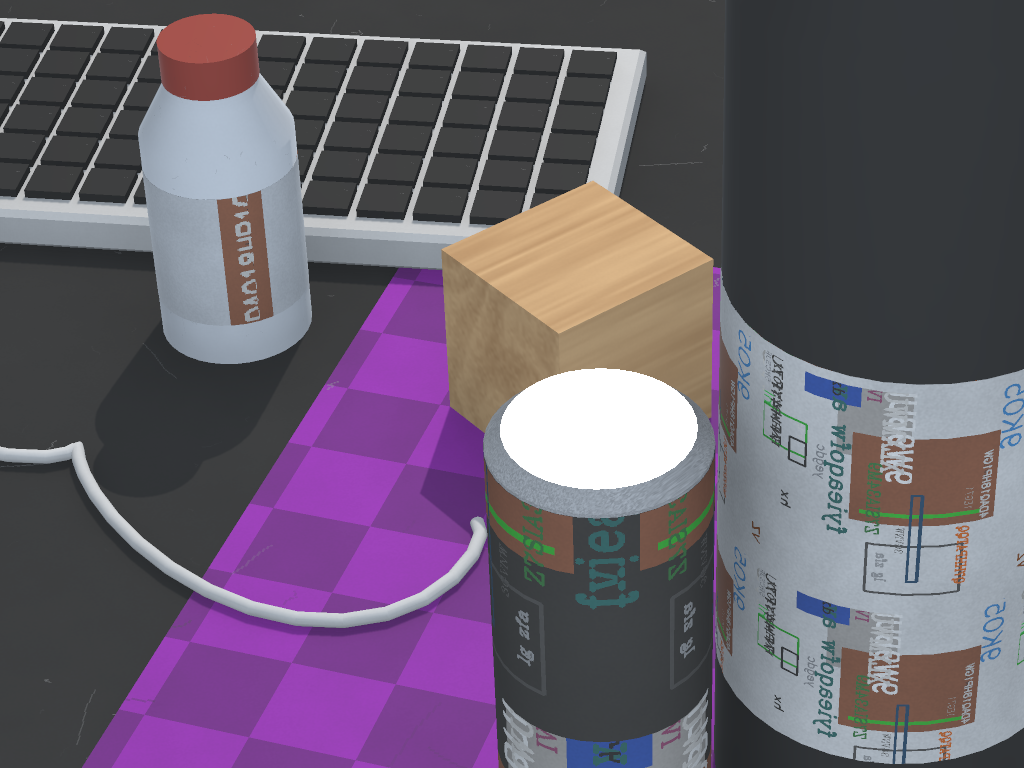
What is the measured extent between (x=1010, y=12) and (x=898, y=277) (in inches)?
2.50

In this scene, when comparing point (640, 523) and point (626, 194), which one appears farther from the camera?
point (626, 194)

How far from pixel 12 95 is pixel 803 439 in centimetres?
45.0

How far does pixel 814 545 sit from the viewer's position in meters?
0.65

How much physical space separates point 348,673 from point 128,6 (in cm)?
39.4

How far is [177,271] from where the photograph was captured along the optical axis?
876mm

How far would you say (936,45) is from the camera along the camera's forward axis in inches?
22.29

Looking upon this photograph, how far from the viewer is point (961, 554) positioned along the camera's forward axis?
2.111ft

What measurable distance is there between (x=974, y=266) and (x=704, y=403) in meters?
0.27

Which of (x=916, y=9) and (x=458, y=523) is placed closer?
(x=916, y=9)

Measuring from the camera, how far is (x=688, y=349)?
0.84 meters

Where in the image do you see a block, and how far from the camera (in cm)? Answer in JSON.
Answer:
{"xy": [574, 302], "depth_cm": 81.0}

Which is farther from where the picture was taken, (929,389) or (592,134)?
(592,134)

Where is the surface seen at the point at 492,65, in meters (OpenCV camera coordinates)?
(-0.007, -0.114, 1.001)

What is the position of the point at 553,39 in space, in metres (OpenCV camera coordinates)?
(0.016, -0.129, 1.050)

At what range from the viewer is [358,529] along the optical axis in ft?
2.70

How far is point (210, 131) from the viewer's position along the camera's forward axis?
0.85 metres

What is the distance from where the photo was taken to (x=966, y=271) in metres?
0.60
